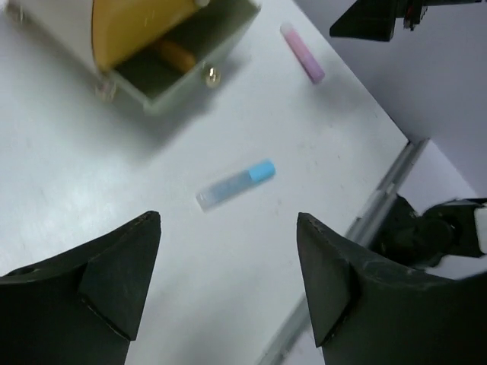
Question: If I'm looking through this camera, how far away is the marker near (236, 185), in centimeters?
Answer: 37.9 cm

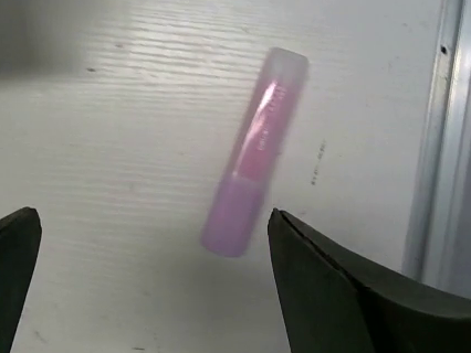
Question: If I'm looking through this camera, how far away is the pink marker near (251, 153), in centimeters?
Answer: 23.9 cm

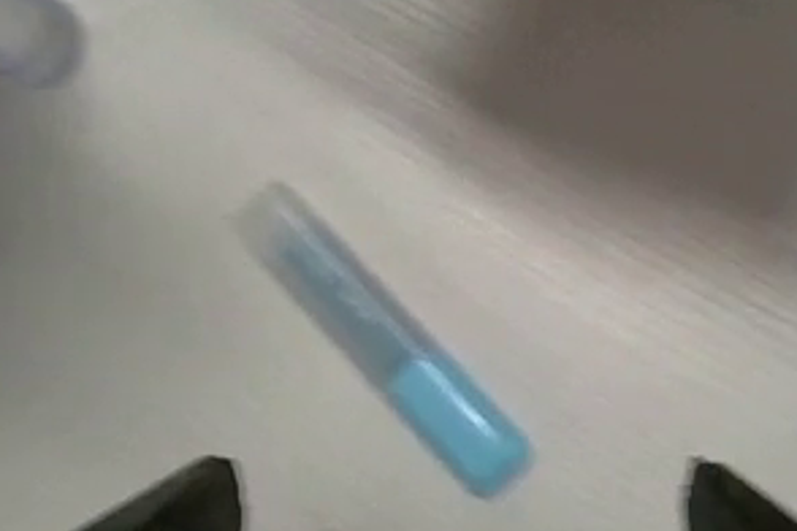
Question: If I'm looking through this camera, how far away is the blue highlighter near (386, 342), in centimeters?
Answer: 32.9 cm

